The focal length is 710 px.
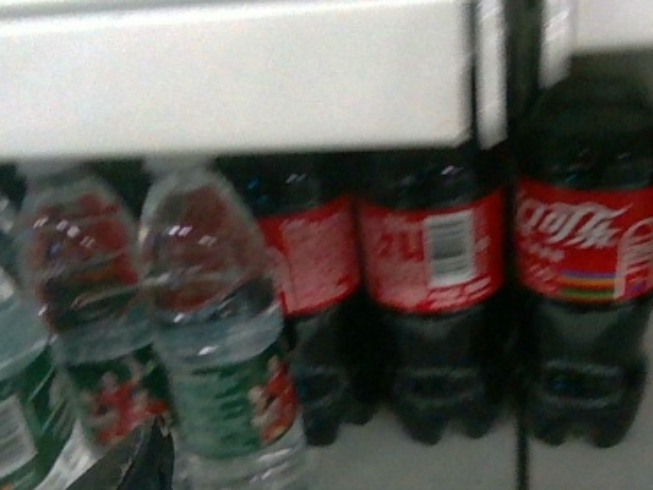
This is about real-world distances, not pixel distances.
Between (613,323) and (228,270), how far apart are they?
193mm

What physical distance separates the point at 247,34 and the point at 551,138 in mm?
223

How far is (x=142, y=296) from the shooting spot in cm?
34.1

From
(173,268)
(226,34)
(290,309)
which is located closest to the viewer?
(226,34)

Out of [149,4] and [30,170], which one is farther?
[30,170]

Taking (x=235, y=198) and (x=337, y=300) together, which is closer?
(x=235, y=198)

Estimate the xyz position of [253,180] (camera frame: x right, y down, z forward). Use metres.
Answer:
(-0.036, -0.032, 0.356)

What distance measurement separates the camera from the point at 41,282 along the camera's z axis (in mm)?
340

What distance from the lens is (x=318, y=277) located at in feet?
1.234

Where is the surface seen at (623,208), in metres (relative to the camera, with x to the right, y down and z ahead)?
(0.138, -0.017, 0.316)

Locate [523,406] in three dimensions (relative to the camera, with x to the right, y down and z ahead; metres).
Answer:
(0.125, 0.103, 0.434)

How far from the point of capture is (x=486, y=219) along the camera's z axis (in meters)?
0.351

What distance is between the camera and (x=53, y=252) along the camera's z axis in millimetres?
335

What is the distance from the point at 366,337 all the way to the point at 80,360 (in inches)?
6.08

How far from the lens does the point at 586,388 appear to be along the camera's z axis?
1.208ft

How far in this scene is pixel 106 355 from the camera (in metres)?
0.345

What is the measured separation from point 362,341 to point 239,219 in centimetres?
12.9

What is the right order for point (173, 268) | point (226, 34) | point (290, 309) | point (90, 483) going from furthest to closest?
point (290, 309), point (173, 268), point (226, 34), point (90, 483)

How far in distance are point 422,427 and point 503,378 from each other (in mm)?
56

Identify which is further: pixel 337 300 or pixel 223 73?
pixel 337 300

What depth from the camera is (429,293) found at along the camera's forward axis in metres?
0.361

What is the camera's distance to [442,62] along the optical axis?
0.132m

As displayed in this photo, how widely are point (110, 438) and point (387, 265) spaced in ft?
0.545
